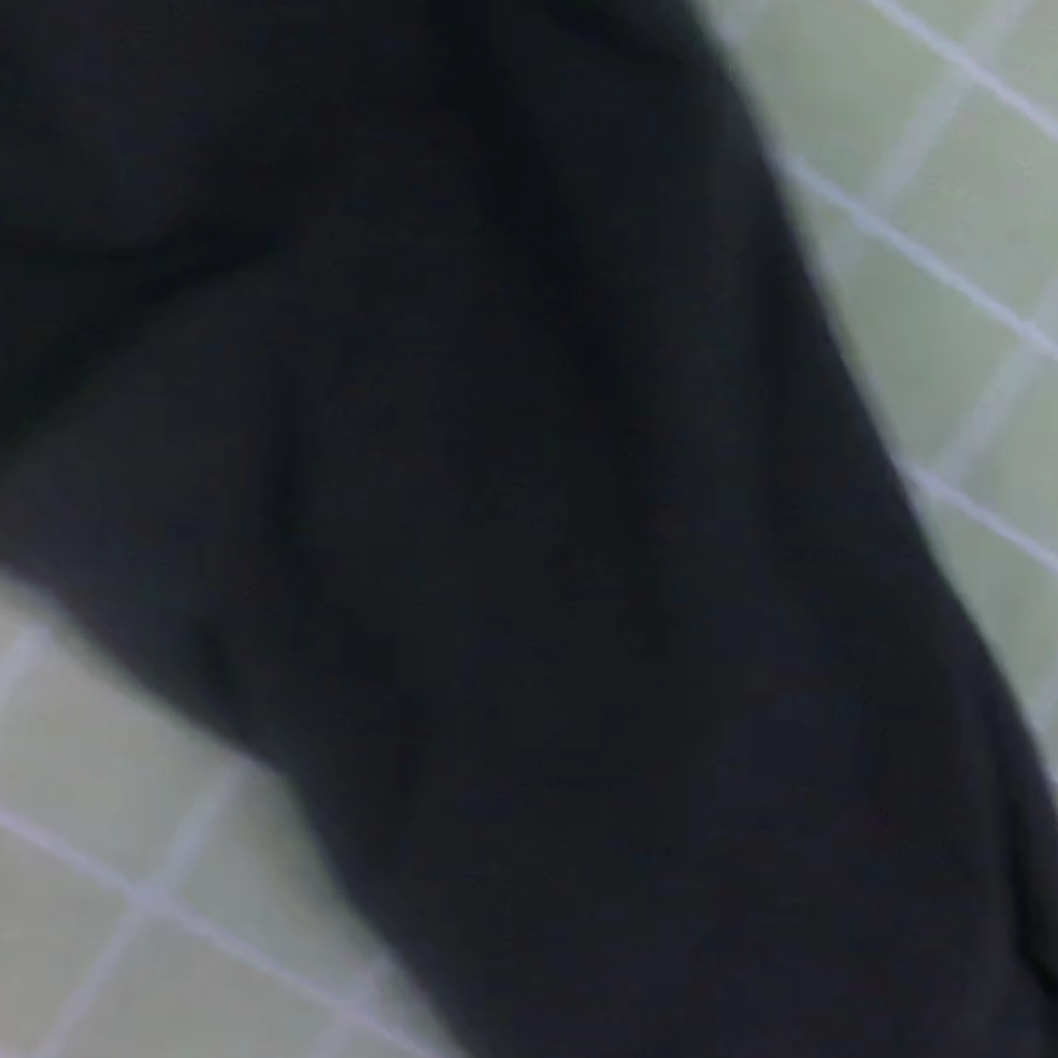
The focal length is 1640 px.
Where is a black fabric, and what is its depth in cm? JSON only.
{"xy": [229, 260], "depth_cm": 30.7}
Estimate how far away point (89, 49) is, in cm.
28.6
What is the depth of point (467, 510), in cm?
31.6
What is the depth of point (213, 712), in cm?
31.7
